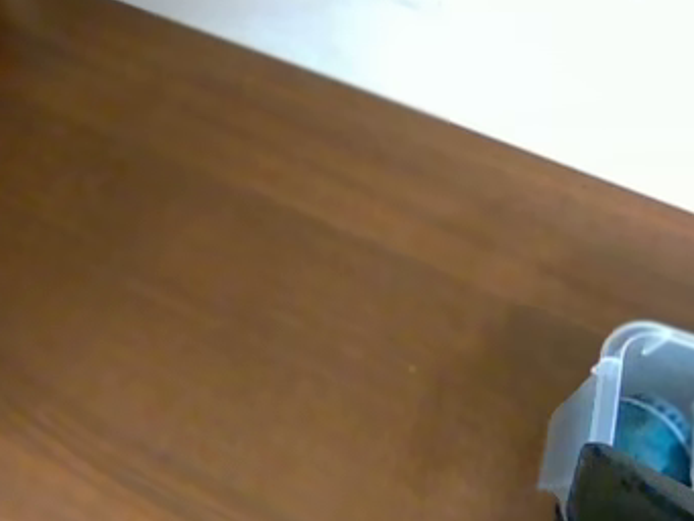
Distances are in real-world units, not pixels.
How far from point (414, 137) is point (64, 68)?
355 mm

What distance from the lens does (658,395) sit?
449mm

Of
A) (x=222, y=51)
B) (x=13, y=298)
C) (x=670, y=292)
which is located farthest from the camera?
(x=222, y=51)

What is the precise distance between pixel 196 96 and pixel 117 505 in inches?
14.89

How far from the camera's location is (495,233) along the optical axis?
595 millimetres

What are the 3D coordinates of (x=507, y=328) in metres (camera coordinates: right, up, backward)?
(0.127, -0.055, -0.558)

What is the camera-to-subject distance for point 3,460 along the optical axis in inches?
18.51

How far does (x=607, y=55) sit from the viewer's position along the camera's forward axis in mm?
524

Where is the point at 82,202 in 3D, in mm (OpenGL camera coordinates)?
(-239, 52, -570)

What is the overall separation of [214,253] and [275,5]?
0.782 ft

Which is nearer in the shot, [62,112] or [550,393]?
[550,393]

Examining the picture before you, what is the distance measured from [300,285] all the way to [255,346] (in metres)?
0.065

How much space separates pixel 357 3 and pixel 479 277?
0.838 feet

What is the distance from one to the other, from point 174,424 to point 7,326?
6.48 inches

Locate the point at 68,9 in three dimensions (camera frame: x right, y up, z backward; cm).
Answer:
(-29.8, 26.9, -66.7)

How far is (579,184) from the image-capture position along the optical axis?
2.048ft

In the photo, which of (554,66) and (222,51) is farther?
(222,51)

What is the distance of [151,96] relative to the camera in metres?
0.627

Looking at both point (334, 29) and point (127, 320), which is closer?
point (127, 320)

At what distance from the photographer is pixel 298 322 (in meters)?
0.542

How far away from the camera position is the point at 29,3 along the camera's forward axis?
0.666 m

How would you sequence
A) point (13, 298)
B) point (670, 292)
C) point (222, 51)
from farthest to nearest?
point (222, 51) → point (670, 292) → point (13, 298)

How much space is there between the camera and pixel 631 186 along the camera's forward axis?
625 millimetres
